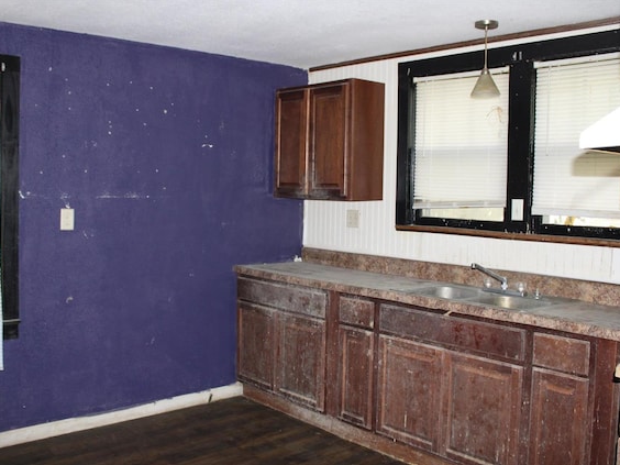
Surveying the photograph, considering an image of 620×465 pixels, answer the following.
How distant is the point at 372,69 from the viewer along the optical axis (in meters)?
4.54

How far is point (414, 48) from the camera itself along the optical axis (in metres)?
4.20

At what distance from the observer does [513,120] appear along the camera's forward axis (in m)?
3.74

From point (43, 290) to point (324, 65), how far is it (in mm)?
2442

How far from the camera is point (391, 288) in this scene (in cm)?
376

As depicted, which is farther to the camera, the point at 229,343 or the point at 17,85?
the point at 229,343

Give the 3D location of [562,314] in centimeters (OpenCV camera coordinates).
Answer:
(112, 37, 304)

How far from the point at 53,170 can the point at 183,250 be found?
97 cm

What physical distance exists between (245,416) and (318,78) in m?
2.43

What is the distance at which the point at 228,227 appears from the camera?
4.70m

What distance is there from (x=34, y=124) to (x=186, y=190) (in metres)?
1.02

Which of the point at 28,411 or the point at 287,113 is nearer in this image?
the point at 28,411

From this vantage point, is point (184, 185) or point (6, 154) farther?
point (184, 185)

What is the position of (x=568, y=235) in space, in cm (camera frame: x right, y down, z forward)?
(134, 2, 354)

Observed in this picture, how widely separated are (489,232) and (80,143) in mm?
2419

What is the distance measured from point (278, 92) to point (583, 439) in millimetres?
2983

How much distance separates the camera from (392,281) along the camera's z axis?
160 inches

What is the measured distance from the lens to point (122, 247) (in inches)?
165

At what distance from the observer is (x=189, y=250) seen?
14.8 feet

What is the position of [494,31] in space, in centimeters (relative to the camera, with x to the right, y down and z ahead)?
(99, -109, 370)

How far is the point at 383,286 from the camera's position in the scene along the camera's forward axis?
3857mm
